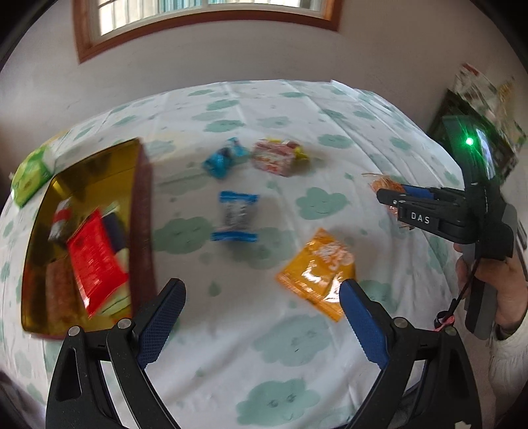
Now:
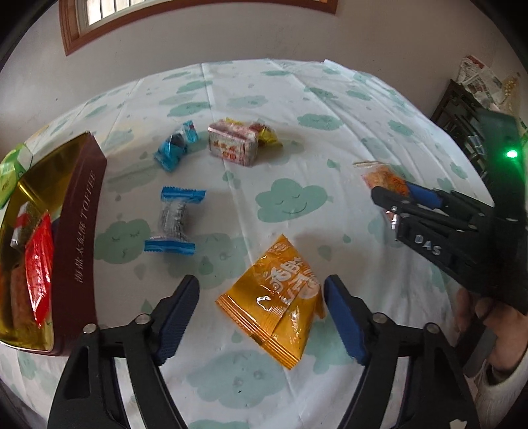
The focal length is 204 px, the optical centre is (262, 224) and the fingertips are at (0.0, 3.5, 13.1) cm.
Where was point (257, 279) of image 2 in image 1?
[308, 257]
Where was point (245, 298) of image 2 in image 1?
[298, 273]
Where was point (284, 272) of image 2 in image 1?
[329, 249]
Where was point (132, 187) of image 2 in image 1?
[185, 191]
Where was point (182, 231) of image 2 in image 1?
[246, 224]
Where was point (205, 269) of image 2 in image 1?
[264, 254]
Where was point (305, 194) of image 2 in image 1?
[331, 199]
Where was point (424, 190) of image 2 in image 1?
[418, 188]
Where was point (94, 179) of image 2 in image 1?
[147, 182]
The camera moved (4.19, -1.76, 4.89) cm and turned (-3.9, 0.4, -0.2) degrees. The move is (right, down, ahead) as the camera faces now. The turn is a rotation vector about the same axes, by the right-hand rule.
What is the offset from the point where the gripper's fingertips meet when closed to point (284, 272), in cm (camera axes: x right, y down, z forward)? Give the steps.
Match in image 1: (329, 249)
Lens distortion: too large to triangulate
Depth by eye ≈ 11.5 cm
Right of the camera = (x - centre x) * depth / focal length = (284 - 262) * 11.5 / 204 = 1.2 cm
Down from the camera = (y - centre y) * depth / focal length = (272 - 224) * 11.5 / 204 = 2.7 cm
Offset = (right, down, depth) - fingertips = (1.2, 2.7, 11.5) - (0.0, 3.5, 13.1) = (1.2, -0.8, -1.6) cm
Between the fingers? maybe
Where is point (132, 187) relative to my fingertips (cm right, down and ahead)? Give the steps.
Match in image 1: (185, 191)
Lens distortion: too large to triangulate
Depth by eye ≈ 17.8 cm
Right of the camera ≈ -13.6 cm
Down from the camera ≈ -3.8 cm
Offset = (right, down, depth) - fingertips = (-13.6, -3.8, 17.8) - (0.0, 3.5, 13.1) = (-13.6, -7.3, 4.7) cm
Between the fingers? no
